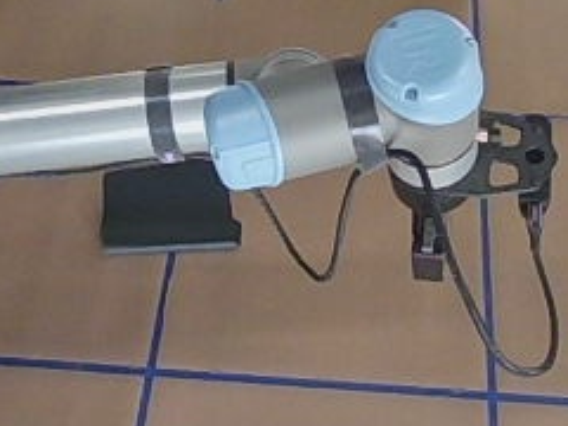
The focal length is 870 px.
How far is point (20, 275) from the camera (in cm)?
109.5
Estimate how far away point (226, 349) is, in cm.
103.8
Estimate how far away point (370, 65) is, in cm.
60.0
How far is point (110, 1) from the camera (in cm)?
135.7
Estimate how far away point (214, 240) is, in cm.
110.9
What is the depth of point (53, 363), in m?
1.031
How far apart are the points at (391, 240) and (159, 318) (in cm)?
30.6
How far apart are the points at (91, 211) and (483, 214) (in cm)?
51.5
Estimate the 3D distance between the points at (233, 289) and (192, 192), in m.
0.151
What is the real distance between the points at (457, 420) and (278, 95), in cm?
56.1
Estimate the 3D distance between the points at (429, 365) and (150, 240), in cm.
37.8
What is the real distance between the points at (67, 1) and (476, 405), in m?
0.850
